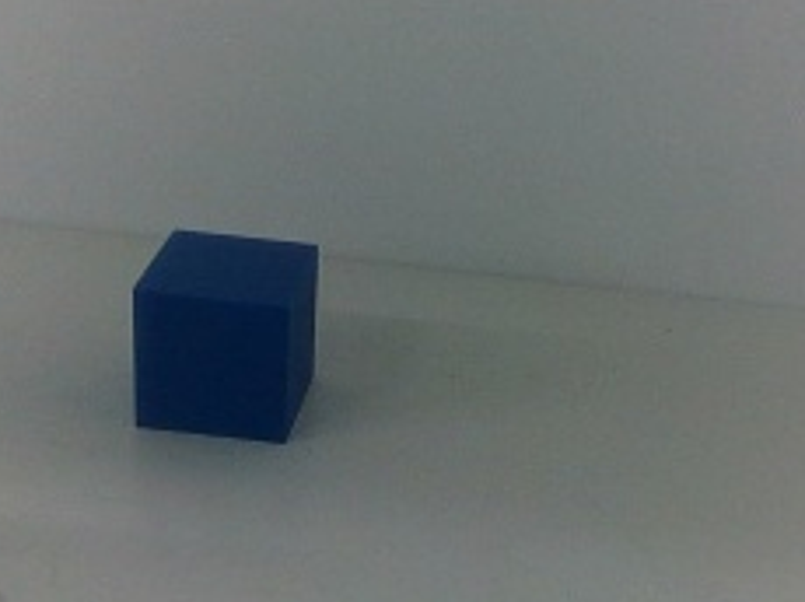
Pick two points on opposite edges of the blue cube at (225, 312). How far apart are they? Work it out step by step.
Real size ≈ 6.8 cm
Opposite edges: (213, 432), (234, 237)
Size in the image = √((234 - 213)² + (432 - 237)²) = 196 px
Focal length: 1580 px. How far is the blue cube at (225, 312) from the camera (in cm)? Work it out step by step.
Distance = focal length · real size / size in the image = 1580 · 6.8 / 196 = 54.8 cm
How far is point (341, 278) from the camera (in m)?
0.65
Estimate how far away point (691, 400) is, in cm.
56.9
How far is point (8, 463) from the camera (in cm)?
49.6
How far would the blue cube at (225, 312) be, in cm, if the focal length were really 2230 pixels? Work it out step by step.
Distance = focal length · real size / size in the image = 2230 · 6.8 / 196 = 77.4 cm
